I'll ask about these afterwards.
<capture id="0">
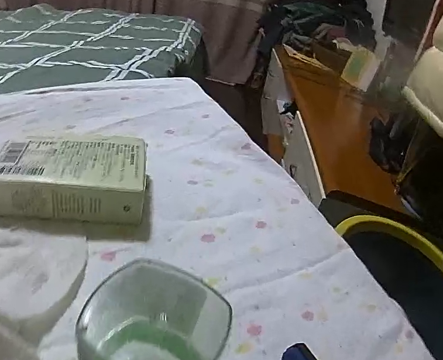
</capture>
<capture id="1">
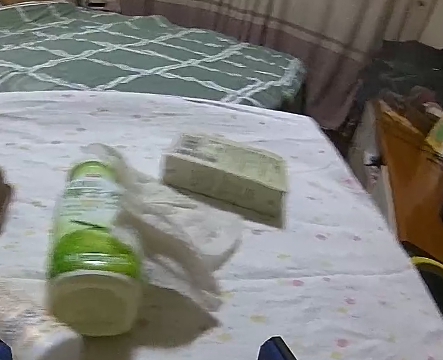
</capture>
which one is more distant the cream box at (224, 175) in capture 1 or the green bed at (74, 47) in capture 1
The green bed.
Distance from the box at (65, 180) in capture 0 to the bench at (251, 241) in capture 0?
Roughly 5.4 inches in a straight line.
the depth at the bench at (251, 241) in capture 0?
It's about 10.2 inches away.
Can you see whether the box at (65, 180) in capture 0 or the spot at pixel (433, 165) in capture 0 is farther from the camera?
The spot at pixel (433, 165) in capture 0 is the more distant one.
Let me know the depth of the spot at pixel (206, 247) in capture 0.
9.5 inches from the camera.
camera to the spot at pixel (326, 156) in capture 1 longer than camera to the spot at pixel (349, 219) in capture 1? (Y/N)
Y.
